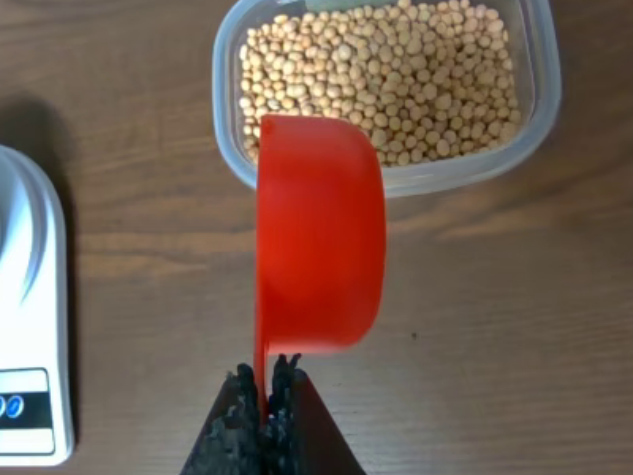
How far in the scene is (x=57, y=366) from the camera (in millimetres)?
309

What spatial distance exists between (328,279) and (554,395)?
0.236 metres

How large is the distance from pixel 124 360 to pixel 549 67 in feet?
0.945

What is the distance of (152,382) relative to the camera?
31.9cm

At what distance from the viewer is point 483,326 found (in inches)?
11.58

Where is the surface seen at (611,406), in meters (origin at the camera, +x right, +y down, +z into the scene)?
(0.147, 0.085, 0.279)

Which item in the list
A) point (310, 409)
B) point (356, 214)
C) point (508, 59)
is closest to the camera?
point (310, 409)

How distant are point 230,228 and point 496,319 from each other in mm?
163

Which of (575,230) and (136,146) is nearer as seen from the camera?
(575,230)

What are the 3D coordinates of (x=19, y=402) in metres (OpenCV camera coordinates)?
(-0.192, 0.107, 0.311)

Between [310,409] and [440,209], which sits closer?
[310,409]

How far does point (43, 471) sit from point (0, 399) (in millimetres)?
56

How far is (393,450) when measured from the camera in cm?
29.2

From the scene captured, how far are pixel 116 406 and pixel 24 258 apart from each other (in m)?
0.112

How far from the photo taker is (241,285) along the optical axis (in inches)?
12.56

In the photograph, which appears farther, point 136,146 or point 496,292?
point 136,146

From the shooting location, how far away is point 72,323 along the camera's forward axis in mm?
334

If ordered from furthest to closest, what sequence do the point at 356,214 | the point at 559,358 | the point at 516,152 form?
the point at 559,358 > the point at 516,152 > the point at 356,214

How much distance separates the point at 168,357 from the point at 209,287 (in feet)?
0.170

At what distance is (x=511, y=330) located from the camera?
0.292 metres

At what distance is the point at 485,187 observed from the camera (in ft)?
1.000

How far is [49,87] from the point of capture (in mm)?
366

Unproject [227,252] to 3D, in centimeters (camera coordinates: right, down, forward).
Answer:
(-5.8, 1.0, 32.4)
